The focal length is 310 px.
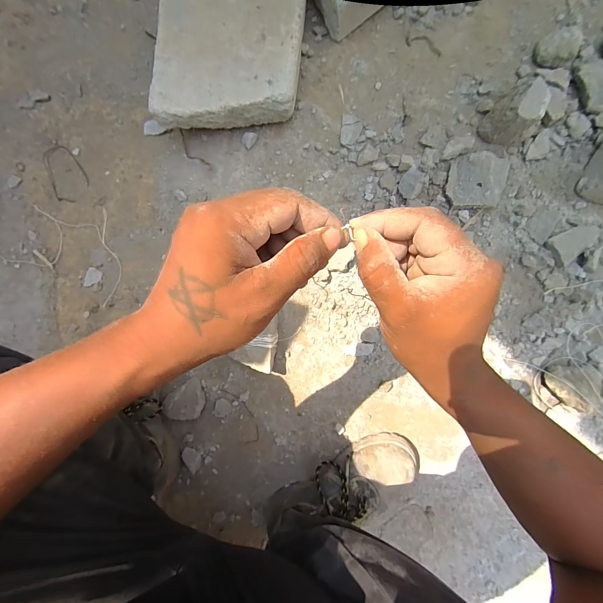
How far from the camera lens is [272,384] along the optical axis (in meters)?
0.533

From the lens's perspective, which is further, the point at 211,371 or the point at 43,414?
the point at 211,371

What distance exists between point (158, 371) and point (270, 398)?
0.405 m

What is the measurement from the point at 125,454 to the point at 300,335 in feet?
0.948

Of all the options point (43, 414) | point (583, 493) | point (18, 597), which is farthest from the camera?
point (18, 597)

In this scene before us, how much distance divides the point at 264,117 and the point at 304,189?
12.1 cm

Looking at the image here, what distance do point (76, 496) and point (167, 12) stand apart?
58.8 cm

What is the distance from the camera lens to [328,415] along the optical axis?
1.751ft

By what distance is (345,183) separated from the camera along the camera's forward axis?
511mm

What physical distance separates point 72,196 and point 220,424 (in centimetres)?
47.7

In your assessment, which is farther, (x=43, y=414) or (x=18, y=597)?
(x=18, y=597)

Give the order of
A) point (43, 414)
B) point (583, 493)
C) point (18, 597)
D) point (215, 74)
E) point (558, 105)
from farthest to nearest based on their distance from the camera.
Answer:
1. point (558, 105)
2. point (215, 74)
3. point (18, 597)
4. point (583, 493)
5. point (43, 414)

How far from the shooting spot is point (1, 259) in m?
0.538

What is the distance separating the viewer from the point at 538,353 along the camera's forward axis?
0.506 m

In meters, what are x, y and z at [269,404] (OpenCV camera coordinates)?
(-0.056, 0.181, 0.536)

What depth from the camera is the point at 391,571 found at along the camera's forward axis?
0.804ft

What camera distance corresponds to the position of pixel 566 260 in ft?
1.623

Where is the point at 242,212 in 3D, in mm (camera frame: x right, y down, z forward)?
(-28, -43, 147)

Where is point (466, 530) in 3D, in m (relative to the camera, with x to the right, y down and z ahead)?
(0.291, 0.403, 0.538)

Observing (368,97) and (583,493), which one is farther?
(368,97)

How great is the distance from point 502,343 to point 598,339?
15.9 centimetres

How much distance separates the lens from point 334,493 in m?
0.464

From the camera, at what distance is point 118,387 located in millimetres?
146
